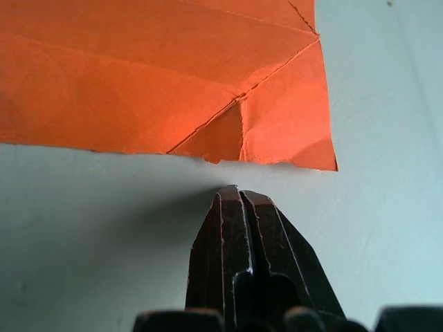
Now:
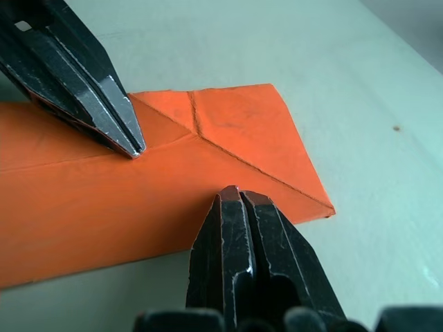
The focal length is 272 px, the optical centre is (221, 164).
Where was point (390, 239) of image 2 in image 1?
[350, 66]
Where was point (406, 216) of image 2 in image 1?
[368, 58]
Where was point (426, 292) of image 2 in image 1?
[359, 103]
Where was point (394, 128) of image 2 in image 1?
[388, 1]
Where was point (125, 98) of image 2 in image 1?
out of view
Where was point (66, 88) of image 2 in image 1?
out of view
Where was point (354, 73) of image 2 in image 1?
out of view
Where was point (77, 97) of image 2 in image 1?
out of view
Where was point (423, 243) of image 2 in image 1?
[371, 78]
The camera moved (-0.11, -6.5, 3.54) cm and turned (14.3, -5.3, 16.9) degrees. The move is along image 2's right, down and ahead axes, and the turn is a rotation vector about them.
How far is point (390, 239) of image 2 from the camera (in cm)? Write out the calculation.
In image 1: (350, 66)
Lens distortion: small
Without the rotation = (350, 66) rotated by (-14.3, 5.3, -16.9) degrees = (347, 99)
Shift in y = 99 - 239 = -140 px
Pixels from centre = 99 - 164 = -65 px
Depth = (focal length · move down - pixels from centre · move ahead) / shift = (272 · (-6.5) - (-65) · 3.54) / (-140) = (-1768 - (-230.1)) / (-140) = -1537.9 / (-140) = 11.0 cm
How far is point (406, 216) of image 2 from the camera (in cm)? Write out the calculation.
In image 1: (368, 58)
Lens distortion: small
Without the rotation = (368, 58) rotated by (-14.3, 5.3, -16.9) degrees = (361, 87)
Shift in y = 87 - 216 = -129 px
Pixels from centre = 87 - 164 = -77 px
Depth = (focal length · move down - pixels from centre · move ahead) / shift = (272 · (-6.5) - (-77) · 3.54) / (-129) = (-1768 - (-272.58)) / (-129) = -1495.42 / (-129) = 11.6 cm
